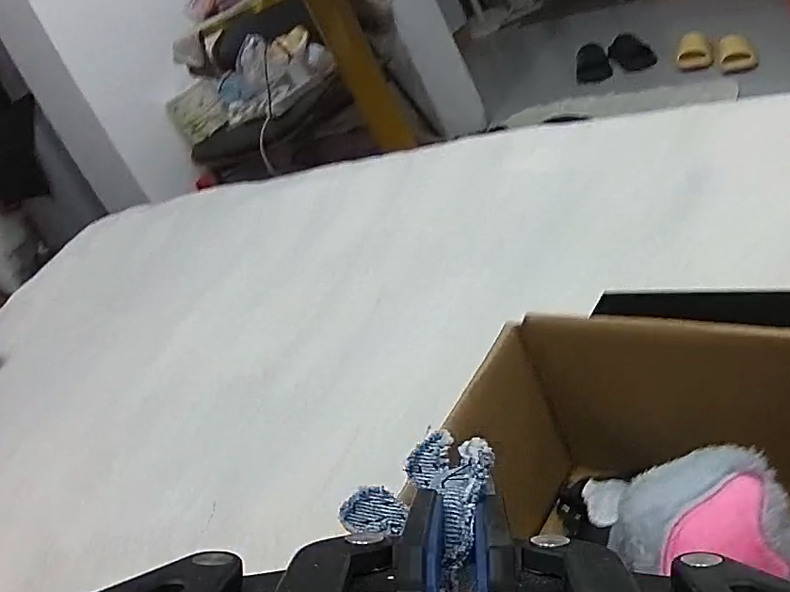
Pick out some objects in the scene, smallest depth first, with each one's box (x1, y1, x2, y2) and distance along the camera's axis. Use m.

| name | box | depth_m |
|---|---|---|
| yellow slipper | [718, 35, 759, 74] | 1.538 |
| yellow slipper | [676, 32, 714, 72] | 1.631 |
| black slipper | [608, 34, 657, 72] | 1.794 |
| black slipper | [576, 44, 614, 85] | 1.838 |

